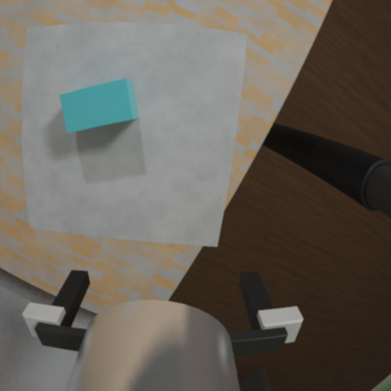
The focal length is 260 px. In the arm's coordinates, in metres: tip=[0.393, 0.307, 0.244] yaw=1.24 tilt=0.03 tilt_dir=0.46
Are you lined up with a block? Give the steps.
Block: at (99, 105)
Spot straight below the gripper: (168, 178)
Error right in the picture ≈ -0.075 m
Error up in the picture ≈ 0.102 m
Picture right, in the arm's axes = (cos(yaw), sin(yaw)) = (cos(1.24), sin(1.24)) = (0.325, 0.946)
Picture up, in the arm's axes = (-sin(yaw), cos(yaw)) = (-0.946, 0.325)
Move = error right · picture right + error up · picture up = -0.075 · (0.325, 0.946) + 0.102 · (-0.946, 0.325) = (-0.121, -0.038) m
Goal = tip + move = (0.393, 0.307) + (-0.121, -0.038) = (0.272, 0.269) m
Distance to move = √((-0.121)² + (-0.038)²) = 0.127 m
Lined up (within 0.02 m)? 0.127 ≥ 0.02, so no
